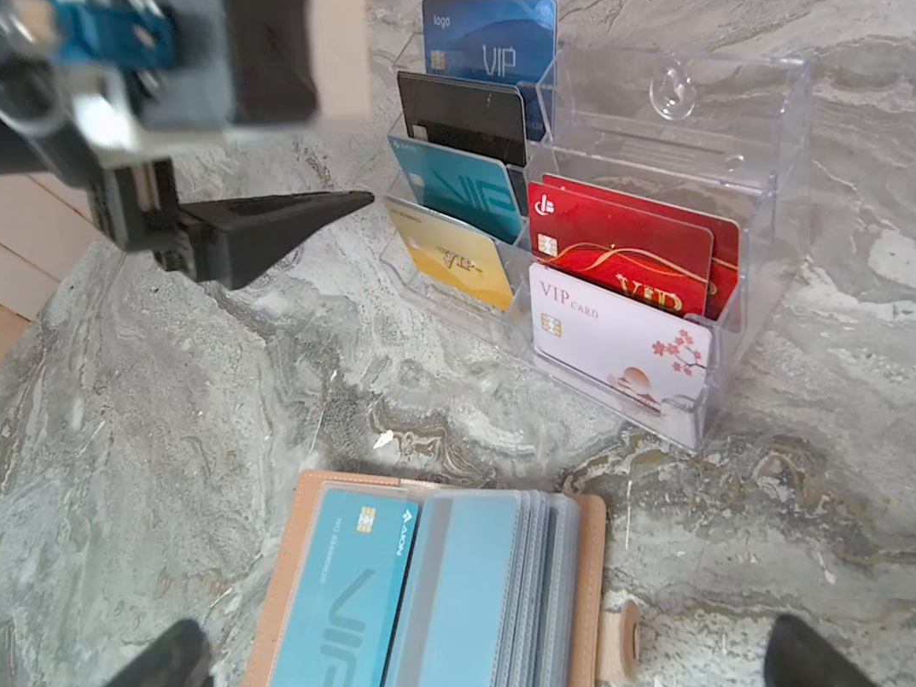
[request] How far above or below the gripper's pointing line does the blue-grey card at pixel <492, 38> sit in the in-hand camera, in centimeters? A rough figure will do. Use signs: + is up.
[reply] 8
[request] How deep is the blue-grey card at pixel <492, 38> relative to the fingertips, in the gripper's pointing direction, in centimeters? A rough figure will do.
[reply] 23
[request] Would the hand remain short of the teal credit card at pixel <344, 607> following a 5.4cm forward move along its axis? Yes or no?
[reply] yes
[request] Left/right offset of the teal credit card at pixel <344, 607> with respect to the end effector, in centimeters? A rough figure will do. Positive means right.
[reply] -6
